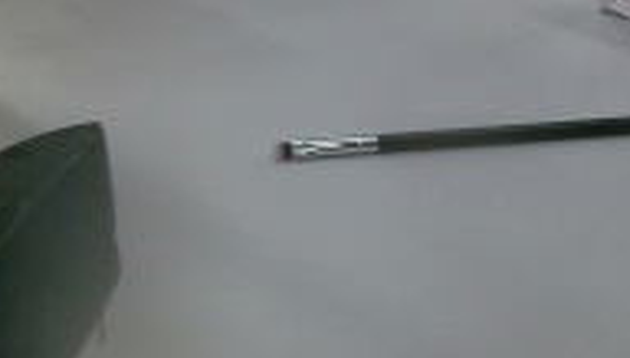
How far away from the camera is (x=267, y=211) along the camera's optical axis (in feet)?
0.774

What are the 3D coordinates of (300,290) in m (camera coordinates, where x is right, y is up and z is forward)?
(-0.004, -0.031, 0.210)

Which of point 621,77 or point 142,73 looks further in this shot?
point 142,73

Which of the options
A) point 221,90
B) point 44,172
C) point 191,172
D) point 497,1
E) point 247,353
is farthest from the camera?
point 497,1

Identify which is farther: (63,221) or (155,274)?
(155,274)

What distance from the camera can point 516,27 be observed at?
30.2 centimetres

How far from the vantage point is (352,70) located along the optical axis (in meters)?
0.291

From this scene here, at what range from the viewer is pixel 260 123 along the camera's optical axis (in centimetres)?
27.1

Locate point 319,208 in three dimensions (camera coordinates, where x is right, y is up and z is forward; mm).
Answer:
(2, -9, 234)

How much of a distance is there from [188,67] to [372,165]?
104 mm

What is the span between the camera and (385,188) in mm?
237

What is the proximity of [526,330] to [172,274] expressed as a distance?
103 mm

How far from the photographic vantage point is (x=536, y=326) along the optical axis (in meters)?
0.189

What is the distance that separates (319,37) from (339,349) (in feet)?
0.528

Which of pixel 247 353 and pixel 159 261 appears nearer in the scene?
pixel 247 353

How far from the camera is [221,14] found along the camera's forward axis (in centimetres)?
34.0

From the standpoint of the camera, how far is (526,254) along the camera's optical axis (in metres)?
0.209

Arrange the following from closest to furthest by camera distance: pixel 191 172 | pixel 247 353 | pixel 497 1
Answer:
pixel 247 353 < pixel 191 172 < pixel 497 1

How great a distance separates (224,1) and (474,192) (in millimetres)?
178

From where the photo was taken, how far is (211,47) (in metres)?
0.317

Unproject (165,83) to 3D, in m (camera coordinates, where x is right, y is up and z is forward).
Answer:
(-0.061, 0.040, 0.299)

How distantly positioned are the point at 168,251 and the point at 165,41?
131mm

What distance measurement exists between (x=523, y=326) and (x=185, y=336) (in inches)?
3.57
